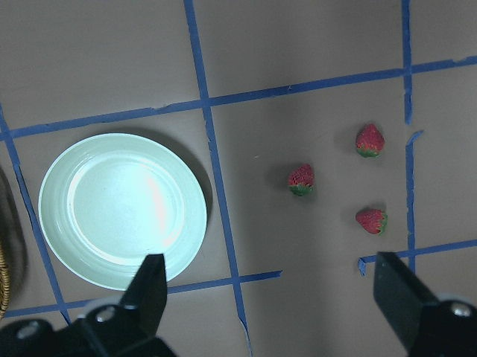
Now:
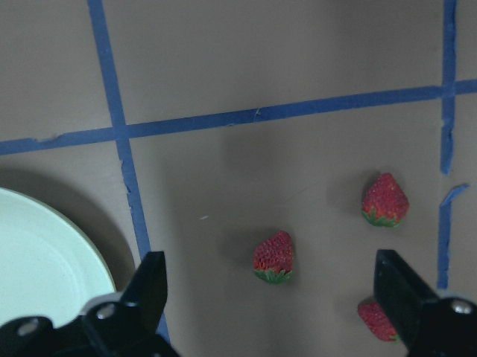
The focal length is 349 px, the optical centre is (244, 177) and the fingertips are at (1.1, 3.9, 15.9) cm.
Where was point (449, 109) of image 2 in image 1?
[408, 83]
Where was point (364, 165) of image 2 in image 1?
[357, 120]
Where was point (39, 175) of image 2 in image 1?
[154, 131]
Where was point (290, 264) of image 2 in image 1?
[312, 182]
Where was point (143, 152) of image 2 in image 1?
[219, 115]
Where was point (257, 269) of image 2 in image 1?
[291, 184]
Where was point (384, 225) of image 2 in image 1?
[369, 156]
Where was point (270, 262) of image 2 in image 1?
[299, 179]
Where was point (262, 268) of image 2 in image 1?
[295, 183]
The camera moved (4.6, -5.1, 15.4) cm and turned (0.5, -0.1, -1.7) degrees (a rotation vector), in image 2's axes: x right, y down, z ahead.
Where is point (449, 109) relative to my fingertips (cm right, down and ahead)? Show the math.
In image 1: (408, 83)
Lens distortion: small
With the camera's turn undone = (408, 83) rotated by (-0.5, 0.1, 1.7) degrees = (411, 91)
Disparity in x = 411 - 449 = -38 px
Pixels from centre = 411 - 244 = 167 px
Depth = (focal length * move right - pixels from centre * move ahead) / disparity = (349 * 4.6 - 167 * 15.4) / (-38) = (1605.4 - 2571.8) / (-38) = -966.4 / (-38) = 25.4 cm
Right of the camera = (x - centre x) * depth / focal length = (449 - 244) * 25.4 / 349 = 14.9 cm
Down from the camera = (y - centre y) * depth / focal length = (109 - 177) * 25.4 / 349 = -4.9 cm
Offset = (right, down, depth) - fingertips = (14.9, -4.9, 25.4) - (1.1, 3.9, 15.9) = (13.8, -8.8, 9.5) cm
Would the fingertips close on that exact spot? no
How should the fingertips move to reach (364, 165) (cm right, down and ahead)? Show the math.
In image 1: (357, 120)
Lens distortion: small
With the camera's turn undone = (357, 120) rotated by (-0.5, 0.1, 1.7) degrees = (359, 126)
Disparity in y = 126 - 165 = -39 px
Pixels from centre = 126 - 177 = -51 px
Depth = (focal length * move down - pixels from centre * move ahead) / disparity = (349 * (-5.1) - (-51) * 15.4) / (-39) = (-1779.9 - (-785.4)) / (-39) = -994.5 / (-39) = 25.5 cm
Right of the camera = (x - centre x) * depth / focal length = (364 - 244) * 25.5 / 349 = 8.8 cm
Down from the camera = (y - centre y) * depth / focal length = (165 - 177) * 25.5 / 349 = -0.9 cm
Offset = (right, down, depth) - fingertips = (8.8, -0.9, 25.5) - (1.1, 3.9, 15.9) = (7.7, -4.8, 9.6) cm
Would the fingertips close on that exact spot? no
